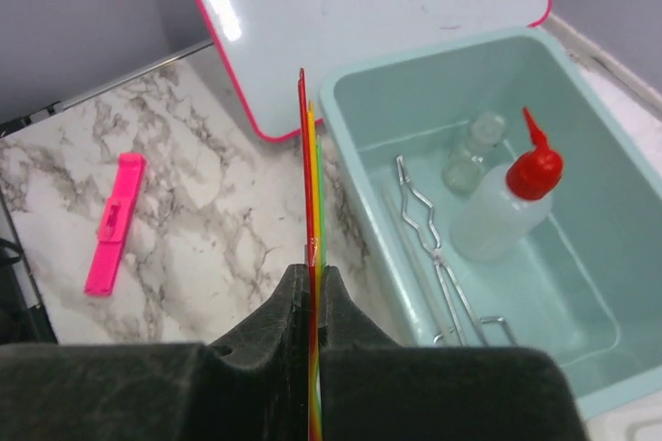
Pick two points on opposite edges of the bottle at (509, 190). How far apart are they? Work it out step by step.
True size ≈ 5.6 cm
Opposite edges: (486, 176), (547, 213)
Size in pixels = sqrt((547 - 486)^2 + (213 - 176)^2) = 71 px
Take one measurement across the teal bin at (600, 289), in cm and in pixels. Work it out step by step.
True size ≈ 28.7 cm
Opposite edges: (462, 41), (604, 411)
Size in pixels = sqrt((604 - 462)^2 + (411 - 41)^2) = 396 px
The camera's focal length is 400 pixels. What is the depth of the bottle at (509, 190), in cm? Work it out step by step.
Distance from the camera = focal length * true size / size in pixels = 400 * 5.6 / 71 = 31.5 cm
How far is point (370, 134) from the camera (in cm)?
39.5
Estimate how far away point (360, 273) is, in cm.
40.3
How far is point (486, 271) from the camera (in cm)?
40.1
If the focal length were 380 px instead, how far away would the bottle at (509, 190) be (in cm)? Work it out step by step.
Distance from the camera = focal length * true size / size in pixels = 380 * 5.6 / 71 = 30.0 cm
